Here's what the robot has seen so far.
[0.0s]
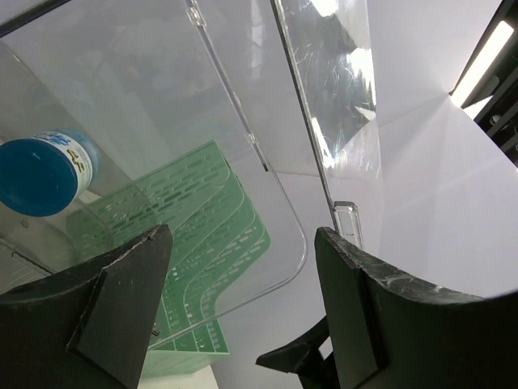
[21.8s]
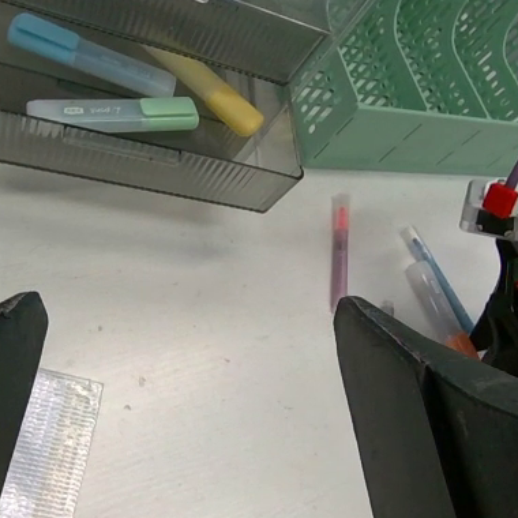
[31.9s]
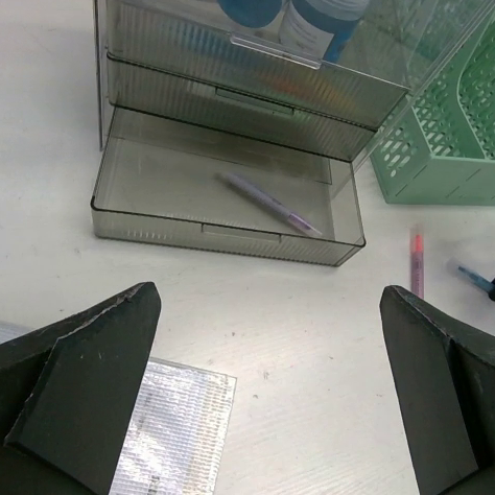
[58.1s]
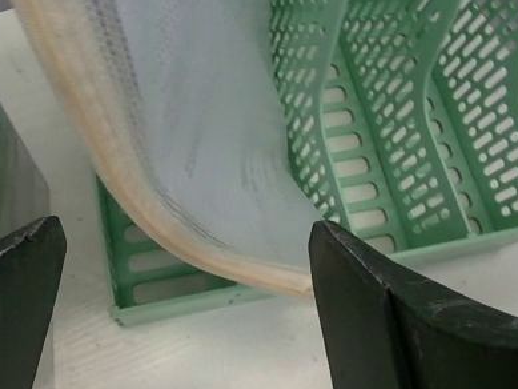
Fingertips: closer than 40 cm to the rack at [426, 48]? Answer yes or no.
Yes

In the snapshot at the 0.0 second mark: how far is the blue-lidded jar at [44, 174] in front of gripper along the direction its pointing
~9.0 cm

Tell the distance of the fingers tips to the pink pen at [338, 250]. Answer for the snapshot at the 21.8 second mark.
~34.6 cm

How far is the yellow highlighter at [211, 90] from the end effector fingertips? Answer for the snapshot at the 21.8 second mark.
~27.1 cm

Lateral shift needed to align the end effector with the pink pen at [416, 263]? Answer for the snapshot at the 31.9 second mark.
15.6 cm to the right

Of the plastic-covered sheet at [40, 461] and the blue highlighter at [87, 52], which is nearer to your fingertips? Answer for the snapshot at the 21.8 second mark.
The plastic-covered sheet

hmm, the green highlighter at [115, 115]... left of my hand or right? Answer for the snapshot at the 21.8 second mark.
Left

